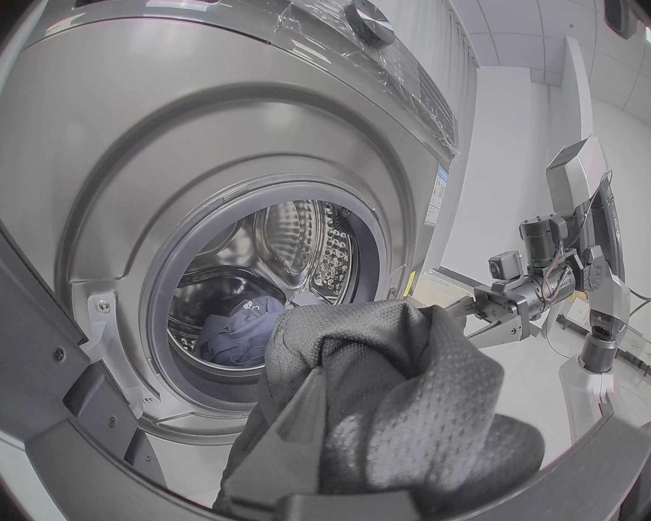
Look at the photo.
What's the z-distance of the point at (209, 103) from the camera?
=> ~9.7 centimeters.
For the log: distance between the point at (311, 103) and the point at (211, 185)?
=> ~10.4 centimeters.
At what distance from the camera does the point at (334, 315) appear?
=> ~10.3 centimeters.
